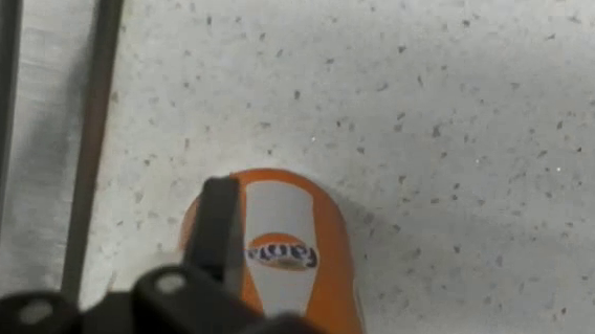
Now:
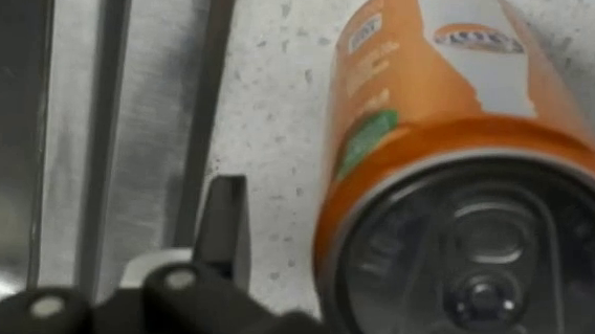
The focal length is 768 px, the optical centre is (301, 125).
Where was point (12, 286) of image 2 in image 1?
out of view
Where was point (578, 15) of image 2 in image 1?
[376, 197]
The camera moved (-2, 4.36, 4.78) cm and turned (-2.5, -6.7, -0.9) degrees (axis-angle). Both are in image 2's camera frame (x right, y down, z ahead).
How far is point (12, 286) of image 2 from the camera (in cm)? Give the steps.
In image 1: out of view, so can't triangulate
Estimated depth ≈ 36.0 cm
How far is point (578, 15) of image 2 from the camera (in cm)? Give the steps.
In image 1: (376, 197)
Lens distortion: small
Without the rotation = (376, 197) rotated by (2.5, 6.7, 0.9) degrees = (467, 166)
Disparity in y = 166 - 15 = 151 px
Pixels from centre = 166 - 125 = 41 px
Depth = (focal length · move down - pixels from centre · move ahead) / disparity = (768 · 4.36 - 41 · 4.78) / 151 = (3348.48 - 195.98) / 151 = 3152.5 / 151 = 20.9 cm
